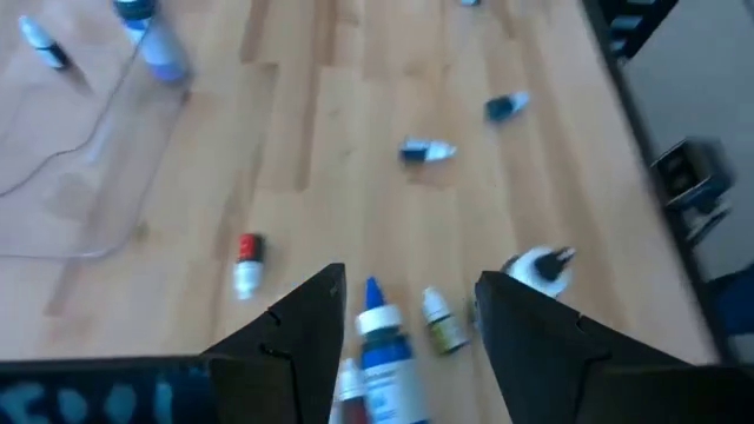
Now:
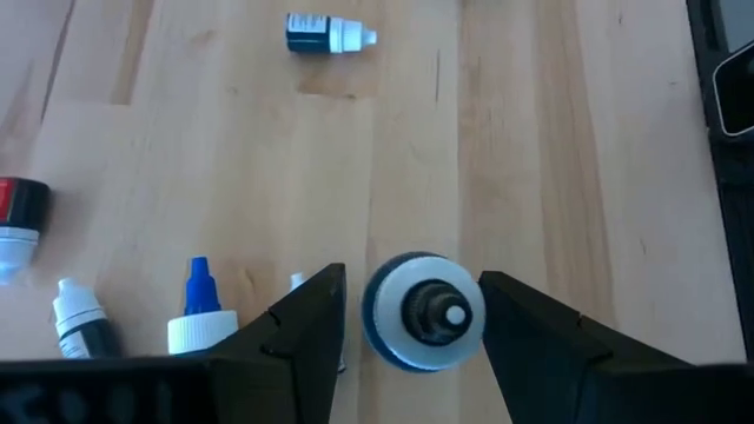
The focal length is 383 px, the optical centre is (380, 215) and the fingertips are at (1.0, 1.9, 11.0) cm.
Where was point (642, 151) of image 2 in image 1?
[621, 214]
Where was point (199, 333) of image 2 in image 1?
[377, 320]
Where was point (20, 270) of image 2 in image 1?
[259, 287]
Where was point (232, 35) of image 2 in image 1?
[363, 151]
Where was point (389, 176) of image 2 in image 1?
[470, 232]
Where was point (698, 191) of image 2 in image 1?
[659, 238]
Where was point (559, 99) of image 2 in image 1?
[565, 183]
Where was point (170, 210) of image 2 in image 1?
[339, 252]
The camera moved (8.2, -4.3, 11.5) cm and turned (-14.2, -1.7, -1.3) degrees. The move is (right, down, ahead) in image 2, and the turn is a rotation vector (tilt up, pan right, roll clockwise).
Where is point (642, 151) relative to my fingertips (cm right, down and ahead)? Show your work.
Same point in image 1: (621, 214)
Lens distortion: small
Without the rotation = (621, 214) rotated by (14.2, 1.7, 1.3) degrees = (646, 122)
Shift in y = 122 - 151 = -29 px
Pixels from centre = 122 - 215 = -93 px
Depth = (focal length * move down - pixels from centre * move ahead) / shift = (383 * (-4.3) - (-93) * 11.5) / (-29) = (-1646.9 - (-1069.5)) / (-29) = -577.4 / (-29) = 19.9 cm
Right of the camera: about 13.8 cm
Down from the camera: about -3.4 cm
From the fingertips = (right, down, depth) - fingertips = (13.8, -3.4, 19.9) - (1.0, 1.9, 11.0) = (12.8, -5.3, 8.9) cm
Would the fingertips close on that exact spot? no
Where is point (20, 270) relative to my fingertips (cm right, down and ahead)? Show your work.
Same point in image 1: (259, 287)
Lens distortion: small
Without the rotation = (259, 287) rotated by (14.2, 1.7, 1.3) degrees = (273, 188)
Shift in x = 273 - 20 = 253 px
Pixels from centre = 273 - 380 = -107 px
Depth = (focal length * move right - pixels from centre * move ahead) / shift = (383 * 8.2 - (-107) * 11.5) / 253 = (3140.6 - (-1230.5)) / 253 = 4371.1 / 253 = 17.3 cm
Right of the camera: about -16.5 cm
Down from the camera: about 2.5 cm
From the fingertips = (right, down, depth) - fingertips = (-16.5, 2.5, 17.3) - (1.0, 1.9, 11.0) = (-17.5, 0.6, 6.3) cm
Would the fingertips close on that exact spot? no
